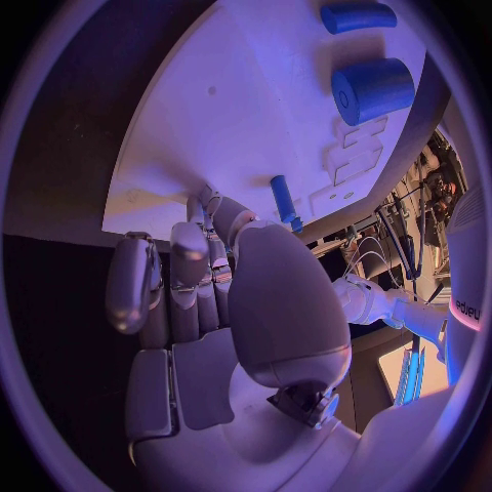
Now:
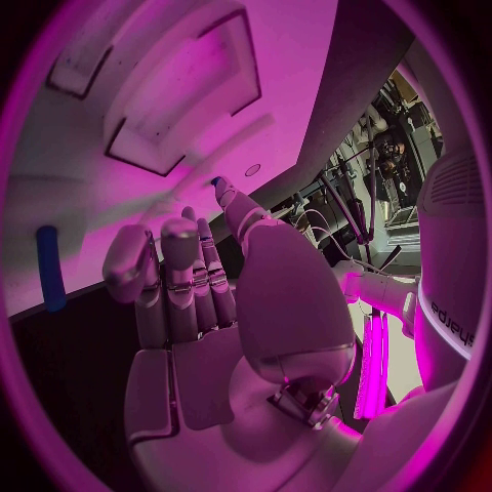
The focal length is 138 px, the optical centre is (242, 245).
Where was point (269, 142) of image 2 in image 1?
[361, 183]
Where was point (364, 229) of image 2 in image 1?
[413, 265]
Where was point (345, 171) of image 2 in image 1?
[400, 209]
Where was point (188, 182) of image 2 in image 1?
[322, 195]
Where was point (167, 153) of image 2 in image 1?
[341, 179]
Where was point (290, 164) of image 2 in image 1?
[363, 197]
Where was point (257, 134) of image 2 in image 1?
[360, 178]
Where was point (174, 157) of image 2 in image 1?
[341, 182]
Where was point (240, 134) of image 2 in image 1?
[354, 177]
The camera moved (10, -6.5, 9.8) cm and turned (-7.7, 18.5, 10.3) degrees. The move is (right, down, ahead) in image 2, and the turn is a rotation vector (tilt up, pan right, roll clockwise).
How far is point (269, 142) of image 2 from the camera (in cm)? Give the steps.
Same point in image 1: (361, 183)
Lens distortion: too large to triangulate
Depth ≈ 12.9 cm
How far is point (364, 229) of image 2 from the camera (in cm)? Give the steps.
Same point in image 1: (413, 265)
Lens distortion: too large to triangulate
Depth ≈ 51.7 cm
